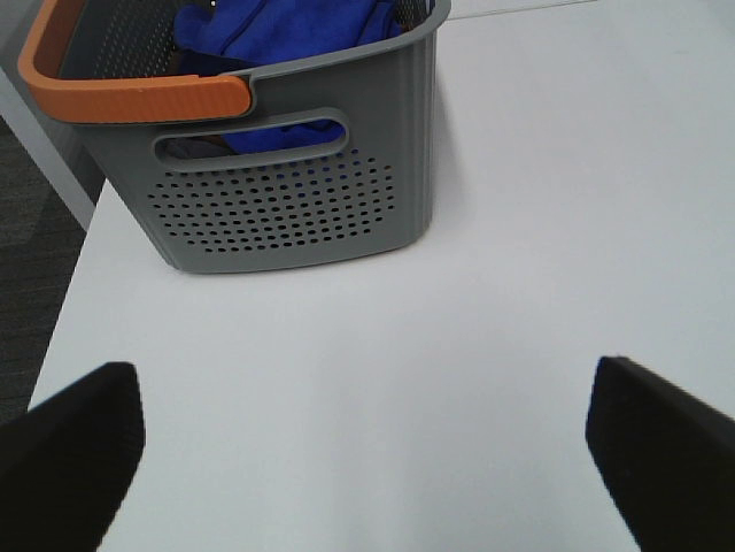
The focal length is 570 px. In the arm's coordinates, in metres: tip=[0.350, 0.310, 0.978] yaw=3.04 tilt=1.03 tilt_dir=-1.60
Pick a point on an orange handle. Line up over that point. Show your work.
Orange handle: at (126, 98)
Going straight down, the gripper lands: below the picture
Error right in the picture ≈ -0.138 m
Error up in the picture ≈ 0.209 m
Picture right, in the arm's axes = (cos(yaw), sin(yaw)) = (cos(3.04), sin(3.04)) = (-0.995, 0.101)
Picture up, in the arm's axes = (-sin(yaw), cos(yaw)) = (-0.101, -0.995)
Move = error right × picture right + error up × picture up = -0.138 × (-0.995, 0.101) + 0.209 × (-0.101, -0.995) = (0.116, -0.222) m
Goal = tip + move = (0.350, 0.310) + (0.116, -0.222) = (0.466, 0.088) m
Distance to move = √(0.116² + (-0.222)²) = 0.250 m
Lined up to begin with (within 0.02 m)? 0.250 ≥ 0.02, so no
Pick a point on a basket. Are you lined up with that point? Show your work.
Basket: at (299, 207)
Going straight down, the gripper lands: below the picture
Error right in the picture ≈ -0.063 m
Error up in the picture ≈ 0.220 m
Picture right, in the arm's axes = (cos(yaw), sin(yaw)) = (cos(3.04), sin(3.04)) = (-0.995, 0.101)
Picture up, in the arm's axes = (-sin(yaw), cos(yaw)) = (-0.101, -0.995)
Move = error right × picture right + error up × picture up = -0.063 × (-0.995, 0.101) + 0.220 × (-0.101, -0.995) = (0.040, -0.225) m
Goal = tip + move = (0.350, 0.310) + (0.040, -0.225) = (0.390, 0.085) m
Distance to move = √(0.040² + (-0.225)²) = 0.229 m
Lined up (within 0.02 m)? 0.229 ≥ 0.02, so no
